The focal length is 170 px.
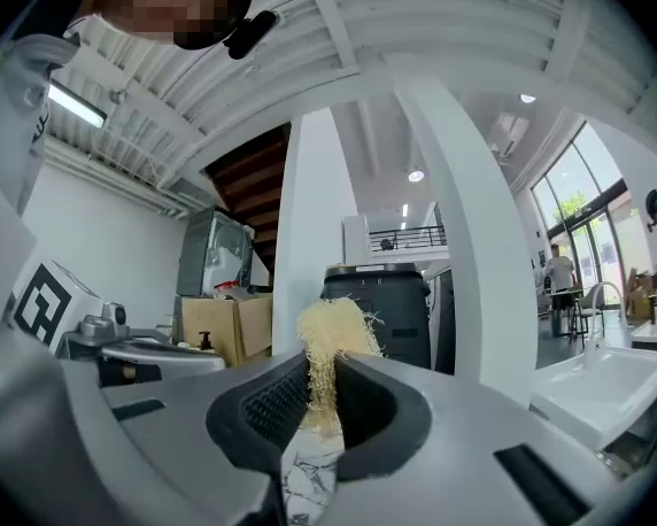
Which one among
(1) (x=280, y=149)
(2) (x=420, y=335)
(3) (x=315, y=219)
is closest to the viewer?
(2) (x=420, y=335)

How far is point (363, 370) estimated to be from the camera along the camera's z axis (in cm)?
7.6

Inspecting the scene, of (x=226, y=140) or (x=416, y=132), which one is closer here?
(x=416, y=132)

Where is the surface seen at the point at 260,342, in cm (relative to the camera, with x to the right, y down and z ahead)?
(-35.1, 41.3, 81.0)

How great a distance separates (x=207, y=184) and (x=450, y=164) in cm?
281.5

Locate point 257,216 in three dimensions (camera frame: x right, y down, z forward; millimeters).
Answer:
(-1092, -726, 2525)

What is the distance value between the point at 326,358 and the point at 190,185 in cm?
315.3

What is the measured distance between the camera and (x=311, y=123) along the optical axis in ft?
5.11

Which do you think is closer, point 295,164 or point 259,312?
point 259,312

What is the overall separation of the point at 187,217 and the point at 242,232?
6.512ft

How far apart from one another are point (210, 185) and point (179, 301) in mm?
1707

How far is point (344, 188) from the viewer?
2.88 meters

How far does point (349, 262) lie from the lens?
6.997 ft

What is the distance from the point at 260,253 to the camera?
2.86m

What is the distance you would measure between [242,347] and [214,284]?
977 mm

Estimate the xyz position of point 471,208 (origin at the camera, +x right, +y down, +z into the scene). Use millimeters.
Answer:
(495, -190, 493)

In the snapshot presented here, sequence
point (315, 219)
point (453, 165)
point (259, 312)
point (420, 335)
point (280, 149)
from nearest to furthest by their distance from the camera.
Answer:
point (453, 165)
point (420, 335)
point (259, 312)
point (315, 219)
point (280, 149)

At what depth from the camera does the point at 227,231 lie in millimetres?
1646

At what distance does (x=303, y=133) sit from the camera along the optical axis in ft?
4.34

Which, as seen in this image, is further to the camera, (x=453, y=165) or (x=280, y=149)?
(x=280, y=149)

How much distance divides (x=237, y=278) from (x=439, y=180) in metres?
1.85

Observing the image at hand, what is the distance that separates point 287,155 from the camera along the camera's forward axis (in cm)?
122.9

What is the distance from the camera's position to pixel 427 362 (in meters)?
0.73
